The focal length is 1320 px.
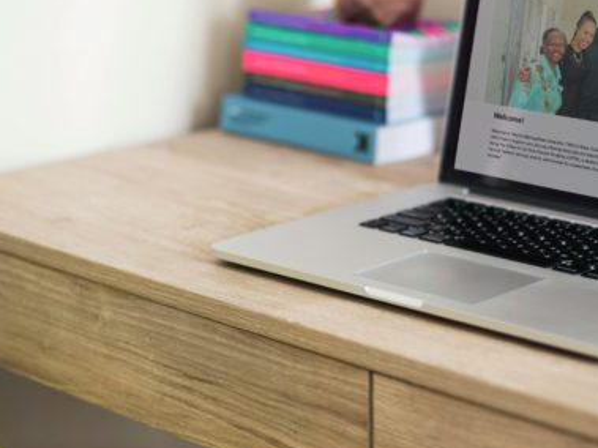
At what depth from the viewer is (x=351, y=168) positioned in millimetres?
1423

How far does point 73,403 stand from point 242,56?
1.54 feet

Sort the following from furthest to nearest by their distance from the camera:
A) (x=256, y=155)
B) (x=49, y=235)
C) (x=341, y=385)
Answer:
(x=256, y=155)
(x=49, y=235)
(x=341, y=385)

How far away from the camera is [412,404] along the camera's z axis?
0.92 meters

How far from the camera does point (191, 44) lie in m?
1.59

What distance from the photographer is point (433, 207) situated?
1.23 m

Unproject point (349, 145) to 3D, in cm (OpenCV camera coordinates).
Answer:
(6, -9, 145)

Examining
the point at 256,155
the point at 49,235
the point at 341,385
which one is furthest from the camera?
the point at 256,155

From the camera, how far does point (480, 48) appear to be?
1.27 metres

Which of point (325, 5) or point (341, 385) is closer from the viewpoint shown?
point (341, 385)

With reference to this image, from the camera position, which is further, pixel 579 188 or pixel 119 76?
pixel 119 76

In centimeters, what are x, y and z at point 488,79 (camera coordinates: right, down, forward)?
(18, -14, 127)

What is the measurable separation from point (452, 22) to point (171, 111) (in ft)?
1.17

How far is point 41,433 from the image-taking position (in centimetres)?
154

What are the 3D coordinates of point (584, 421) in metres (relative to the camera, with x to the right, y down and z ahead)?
(0.18, 0.12, 0.82)

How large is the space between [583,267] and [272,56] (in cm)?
60

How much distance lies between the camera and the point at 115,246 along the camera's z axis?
1170 millimetres

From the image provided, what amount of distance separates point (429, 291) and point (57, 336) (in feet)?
1.25

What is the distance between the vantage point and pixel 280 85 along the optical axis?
5.05 ft

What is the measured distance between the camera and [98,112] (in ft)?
4.94

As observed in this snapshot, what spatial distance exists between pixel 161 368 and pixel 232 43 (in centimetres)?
63

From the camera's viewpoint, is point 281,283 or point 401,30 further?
point 401,30

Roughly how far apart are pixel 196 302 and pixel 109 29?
1.77ft
